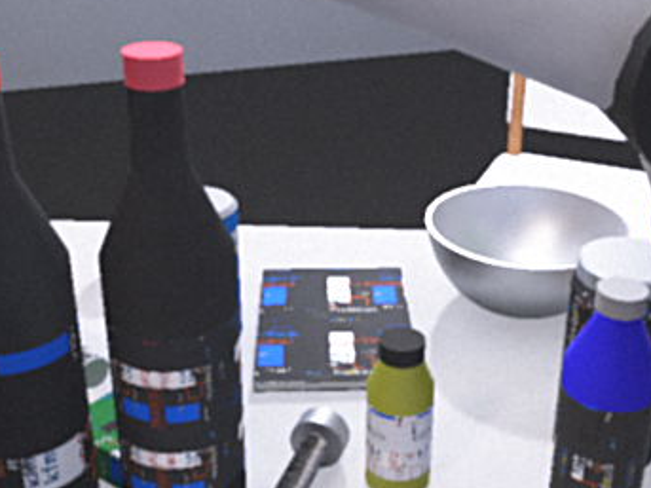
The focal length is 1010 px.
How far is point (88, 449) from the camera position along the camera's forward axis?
2.014 feet

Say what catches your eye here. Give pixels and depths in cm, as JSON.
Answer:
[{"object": "book", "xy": [325, 327], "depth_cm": 84.8}, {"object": "bottle", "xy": [171, 325], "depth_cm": 55.9}]

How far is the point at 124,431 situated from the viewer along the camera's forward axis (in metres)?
0.605

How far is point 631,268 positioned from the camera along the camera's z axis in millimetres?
628

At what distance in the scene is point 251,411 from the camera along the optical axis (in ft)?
2.488

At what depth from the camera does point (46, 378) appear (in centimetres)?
56.8

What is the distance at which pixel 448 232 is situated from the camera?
0.933m

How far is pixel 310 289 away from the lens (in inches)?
35.73

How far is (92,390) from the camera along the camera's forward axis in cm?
78.6
